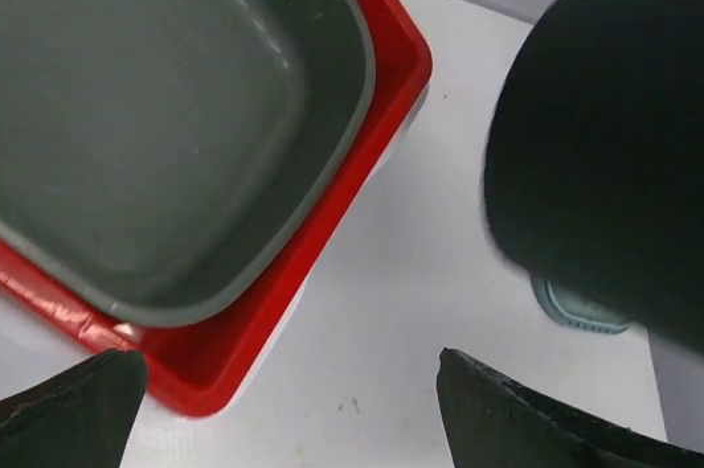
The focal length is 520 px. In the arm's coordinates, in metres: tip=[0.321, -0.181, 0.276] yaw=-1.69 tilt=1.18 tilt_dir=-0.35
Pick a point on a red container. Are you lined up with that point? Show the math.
Red container: pixel (199, 362)
Spot straight below the gripper: (182, 381)
Gap right in the picture ≈ 0.012 m
Gap up in the picture ≈ 0.010 m
Picture right, in the arm's axes = (cos(yaw), sin(yaw)) = (cos(-1.69), sin(-1.69)) = (-0.119, -0.993)
Picture up, in the arm's axes = (-sin(yaw), cos(yaw)) = (0.993, -0.119)
Move = gap right * picture right + gap up * picture up = 0.012 * (-0.119, -0.993) + 0.010 * (0.993, -0.119) = (0.009, -0.013) m
Goal = tip + move = (0.321, -0.181) + (0.009, -0.013) = (0.330, -0.194) m
Length of the move = sqrt(0.009^2 + (-0.013)^2) = 0.016 m
Lined up (within 0.02 m)? 0.016 < 0.02, so yes
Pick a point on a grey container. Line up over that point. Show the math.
Grey container: pixel (143, 128)
Spot straight below the gripper: (182, 381)
Gap right in the picture ≈ -0.010 m
Gap up in the picture ≈ 0.167 m
Picture right, in the arm's axes = (cos(yaw), sin(yaw)) = (cos(-1.69), sin(-1.69)) = (-0.119, -0.993)
Picture up, in the arm's axes = (-sin(yaw), cos(yaw)) = (0.993, -0.119)
Move = gap right * picture right + gap up * picture up = -0.010 * (-0.119, -0.993) + 0.167 * (0.993, -0.119) = (0.167, -0.010) m
Goal = tip + move = (0.321, -0.181) + (0.167, -0.010) = (0.488, -0.191) m
Length of the move = sqrt(0.167^2 + (-0.010)^2) = 0.167 m
Already lined up (within 0.02 m)? 0.167 >= 0.02, so no
